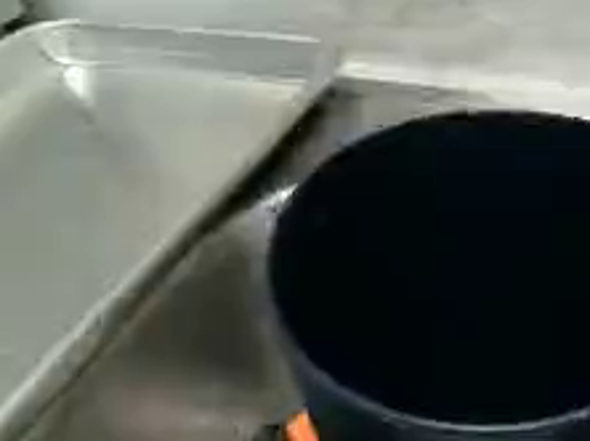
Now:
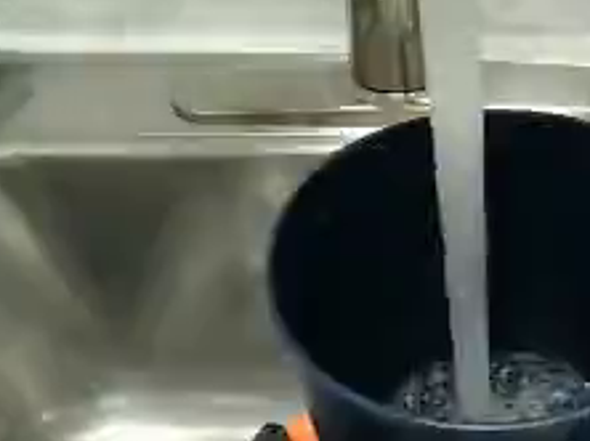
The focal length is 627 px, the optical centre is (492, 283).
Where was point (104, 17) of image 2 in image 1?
[431, 51]
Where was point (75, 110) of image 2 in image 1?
hidden
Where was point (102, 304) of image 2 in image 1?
hidden
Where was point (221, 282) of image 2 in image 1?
hidden
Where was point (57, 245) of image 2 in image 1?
hidden
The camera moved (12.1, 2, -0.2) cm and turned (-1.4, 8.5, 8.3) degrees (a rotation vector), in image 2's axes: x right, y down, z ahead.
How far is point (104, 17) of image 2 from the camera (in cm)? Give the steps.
In image 1: (431, 51)
Lens distortion: small
Corrected for the turn = (431, 51) rotated by (1.4, -8.5, -8.3) degrees = (298, 45)
Shift in x = 298 - 104 = 194 px
Pixels from centre = 298 - 492 = -194 px
Depth = (focal length · move right - pixels from centre · move ahead) / shift = (627 · 12.1 - (-194) · (-0.2)) / 194 = (7586.7 - 38.8) / 194 = 7547.9 / 194 = 38.9 cm
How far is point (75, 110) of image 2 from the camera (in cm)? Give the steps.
In image 1: hidden, so can't triangulate
Depth ≈ 31.9 cm
